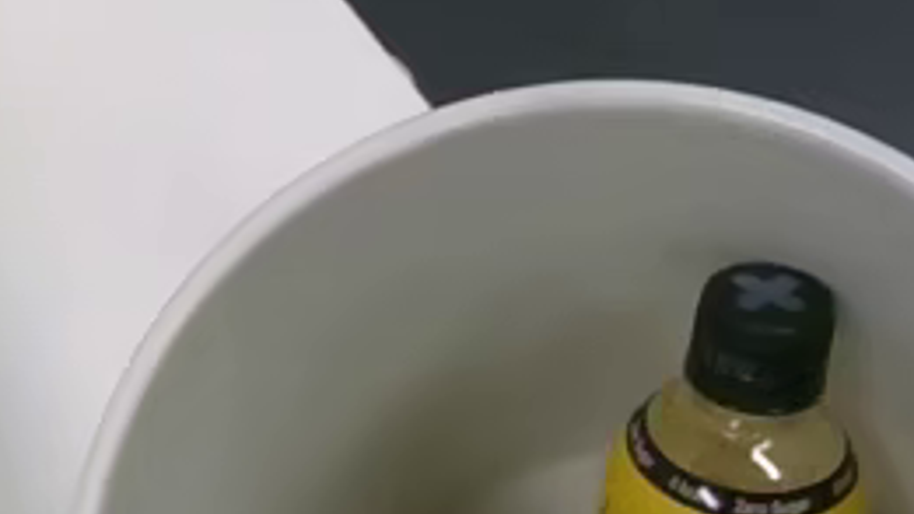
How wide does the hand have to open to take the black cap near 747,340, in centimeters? 2.8
